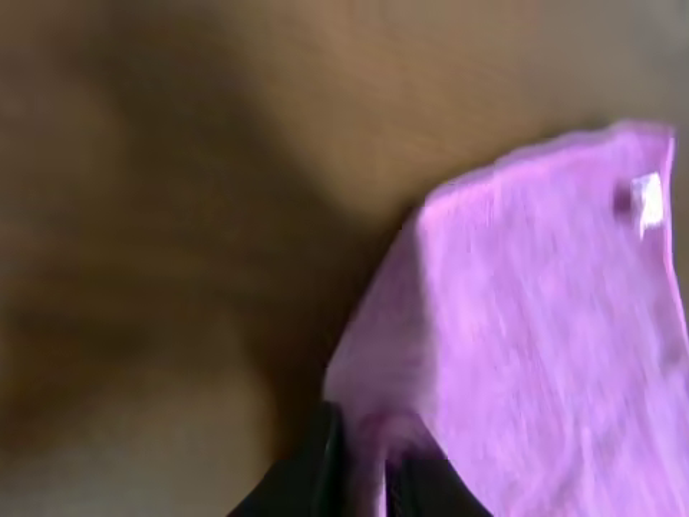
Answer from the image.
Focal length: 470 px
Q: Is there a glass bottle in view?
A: No, there isn't.
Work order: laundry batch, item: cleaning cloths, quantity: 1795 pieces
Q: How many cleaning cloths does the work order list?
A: The work order lists 1795 pieces.
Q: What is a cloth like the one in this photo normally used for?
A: It is normally used for wiping or drying things.
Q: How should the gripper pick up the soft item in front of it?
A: Pinch a fold and lift gently.
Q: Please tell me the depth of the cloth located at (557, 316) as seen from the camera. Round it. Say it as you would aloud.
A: twenty-three centimetres
